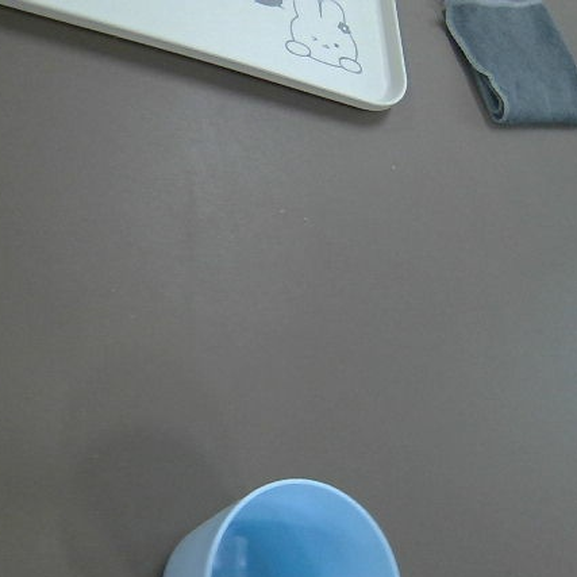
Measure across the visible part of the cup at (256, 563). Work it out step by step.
Physical span ≈ 9.5 cm
Edge pixels: (166, 563), (396, 563)
Span in pixels = 396 - 166 = 230 px
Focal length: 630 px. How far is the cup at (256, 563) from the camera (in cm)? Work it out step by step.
Depth = focal length · physical span / span in pixels = 630 · 9.5 / 230 = 26.0 cm
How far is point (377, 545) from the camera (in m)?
0.249
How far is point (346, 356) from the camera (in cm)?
34.5
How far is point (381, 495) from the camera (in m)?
0.321
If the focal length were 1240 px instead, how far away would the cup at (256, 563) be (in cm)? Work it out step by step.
Depth = focal length · physical span / span in pixels = 1240 · 9.5 / 230 = 51.2 cm
